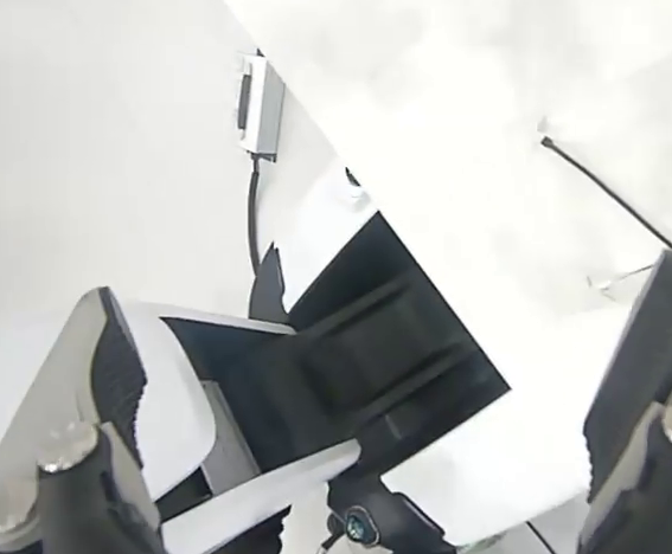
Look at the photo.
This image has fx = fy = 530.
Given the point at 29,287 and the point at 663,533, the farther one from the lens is the point at 29,287.
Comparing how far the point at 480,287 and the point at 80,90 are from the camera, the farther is the point at 80,90.
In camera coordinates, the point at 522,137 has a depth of 11 inches.
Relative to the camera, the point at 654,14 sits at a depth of 9 inches.
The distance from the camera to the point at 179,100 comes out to 68 inches.
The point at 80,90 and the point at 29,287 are 51 inches apart.
